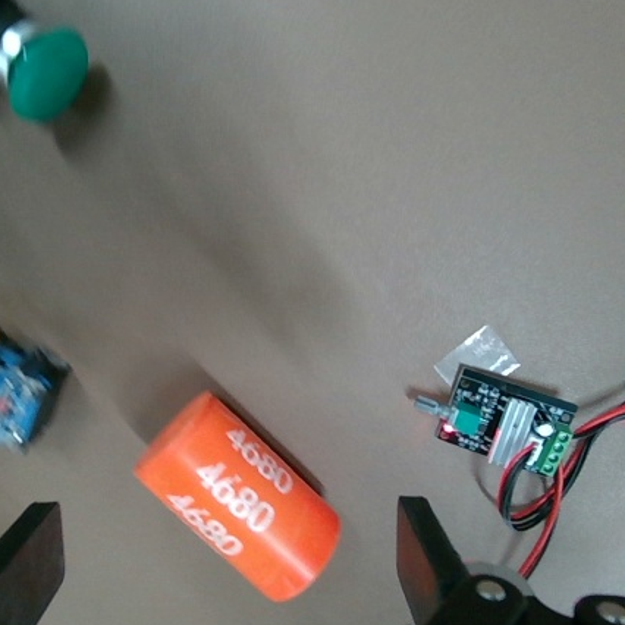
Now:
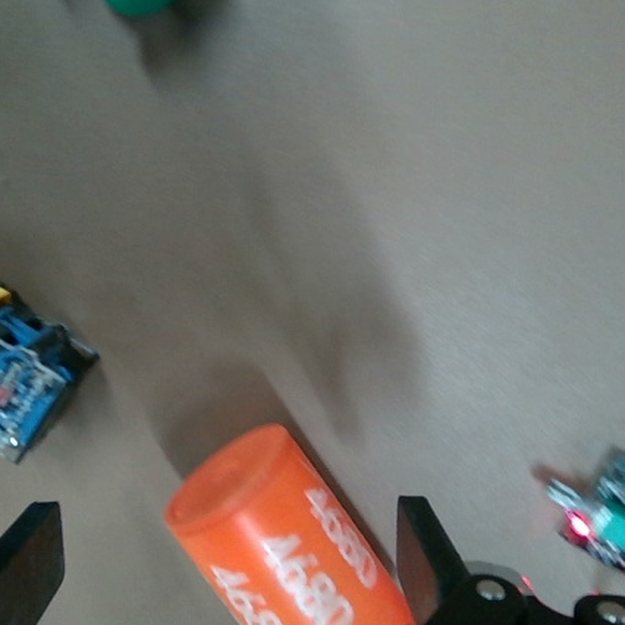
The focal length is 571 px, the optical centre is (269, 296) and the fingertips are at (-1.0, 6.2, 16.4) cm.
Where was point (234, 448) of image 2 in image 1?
[180, 414]
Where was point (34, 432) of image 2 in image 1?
[31, 429]
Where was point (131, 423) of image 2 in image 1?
[103, 411]
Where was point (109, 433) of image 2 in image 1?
[89, 422]
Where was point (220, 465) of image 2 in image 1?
[170, 428]
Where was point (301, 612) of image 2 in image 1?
[235, 516]
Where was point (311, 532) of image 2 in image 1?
[234, 460]
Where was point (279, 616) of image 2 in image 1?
[221, 522]
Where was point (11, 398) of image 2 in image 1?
[9, 406]
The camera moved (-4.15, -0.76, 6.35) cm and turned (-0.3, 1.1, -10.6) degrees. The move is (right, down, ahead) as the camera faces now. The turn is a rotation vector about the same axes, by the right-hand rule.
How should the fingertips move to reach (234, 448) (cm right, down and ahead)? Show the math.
Match in image 1: (180, 414)
Lens distortion: small
Corrected for the turn = (180, 414) rotated by (0.3, -1.1, 10.6) degrees = (149, 392)
Shift in x = 149 − 234 = -85 px
Pixels from centre = 149 − 269 = -120 px
Depth = (focal length × move right − pixels from centre × move ahead) ÷ shift = (571 × (-4.15) − (-120) × 6.35) ÷ (-85) = (-2369.65 − (-762)) ÷ (-85) = -1607.65 ÷ (-85) = 18.9 cm
Right of the camera = (x − centre x) × depth ÷ focal length = (234 − 269) × 18.9 ÷ 571 = -1.2 cm
Down from the camera = (y − centre y) × depth ÷ focal length = (448 − 296) × 18.9 ÷ 571 = 5.0 cm
Offset = (right, down, depth) − fingertips = (-1.2, 5.0, 18.9) − (-1.0, 6.2, 16.4) = (-0.2, -1.2, 2.5) cm
Between the fingers? no
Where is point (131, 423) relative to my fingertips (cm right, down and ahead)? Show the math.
Match in image 1: (103, 411)
Lens distortion: small
Corrected for the turn = (103, 411) rotated by (0.3, -1.1, 10.6) degrees = (73, 375)
Shift in x = 73 − 131 = -58 px
Pixels from centre = 73 − 269 = -196 px
Depth = (focal length × move right − pixels from centre × move ahead) ÷ shift = (571 × (-4.15) − (-196) × 6.35) ÷ (-58) = (-2369.65 − (-1244.6)) ÷ (-58) = -1125.05 ÷ (-58) = 19.4 cm
Right of the camera = (x − centre x) × depth ÷ focal length = (131 − 269) × 19.4 ÷ 571 = -4.7 cm
Down from the camera = (y − centre y) × depth ÷ focal length = (423 − 296) × 19.4 ÷ 571 = 4.3 cm
Offset = (right, down, depth) − fingertips = (-4.7, 4.3, 19.4) − (-1.0, 6.2, 16.4) = (-3.7, -1.9, 3.0) cm
Between the fingers? no
